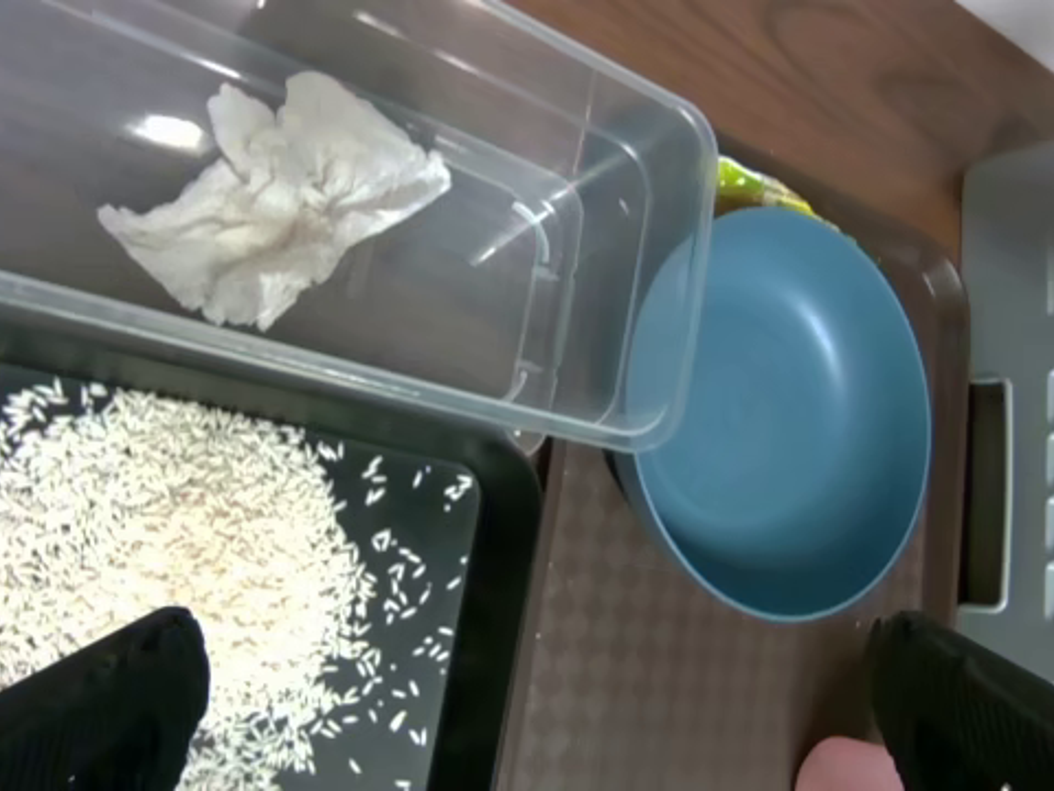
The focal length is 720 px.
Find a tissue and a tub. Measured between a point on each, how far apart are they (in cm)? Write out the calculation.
Tissue: at (268, 201), depth ≈ 26.2 cm
Tub: at (576, 264), depth ≈ 33.7 cm
Offset in the image plane ≈ 11.8 cm
Depth offset = 33.7 − 26.2 = 7.5 cm
Distance = √(offset in the image plane² + depth offset²) = √(11.8² + 7.5²) = 14.0 cm
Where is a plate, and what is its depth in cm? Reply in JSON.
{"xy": [787, 416], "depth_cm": 40.8}
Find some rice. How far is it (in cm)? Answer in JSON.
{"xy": [137, 548], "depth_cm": 25.7}
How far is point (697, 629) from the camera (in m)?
0.370
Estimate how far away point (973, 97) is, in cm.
53.6
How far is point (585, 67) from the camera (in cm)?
24.8
